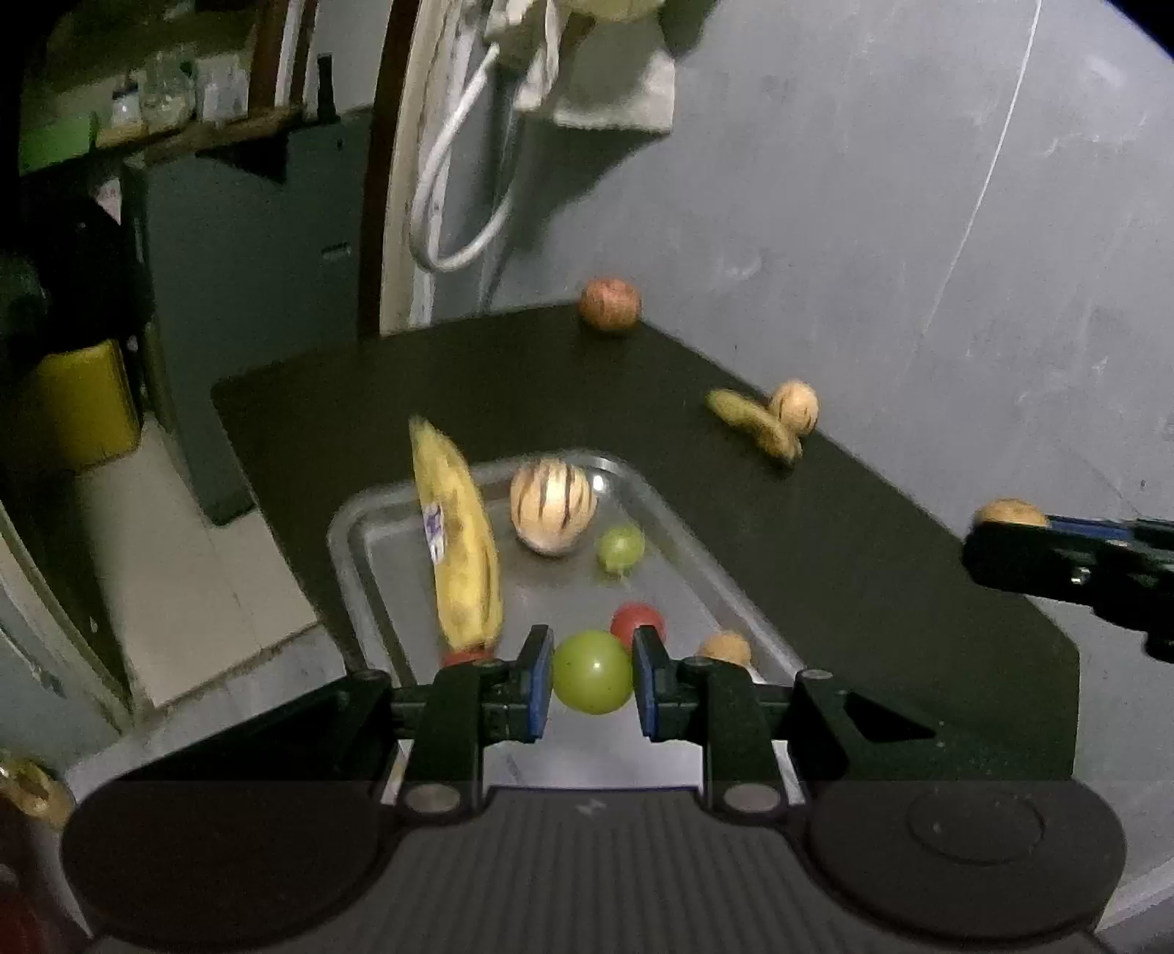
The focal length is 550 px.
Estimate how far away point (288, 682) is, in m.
0.927
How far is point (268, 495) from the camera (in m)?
0.300
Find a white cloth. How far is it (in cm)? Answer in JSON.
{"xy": [605, 71], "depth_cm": 46.0}
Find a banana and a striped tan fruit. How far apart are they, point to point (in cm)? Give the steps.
Banana: at (458, 531), depth ≈ 27.6 cm
Striped tan fruit: at (552, 498), depth ≈ 29.0 cm
Gap in the image plane ≈ 5.0 cm
Depth gap = 29.0 − 27.6 = 1.4 cm
Distance = √(gap in the image plane² + depth gap²) = √(5.0² + 1.4²) = 5.2 cm
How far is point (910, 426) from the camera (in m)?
0.467
